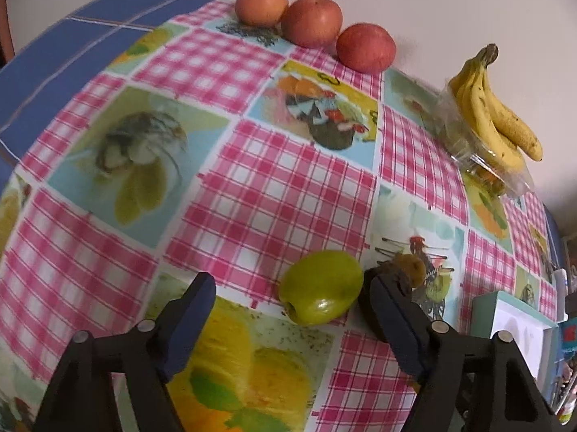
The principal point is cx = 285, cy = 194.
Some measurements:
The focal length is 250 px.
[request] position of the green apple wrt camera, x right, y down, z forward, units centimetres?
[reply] [1.5, 4.0, 12.0]
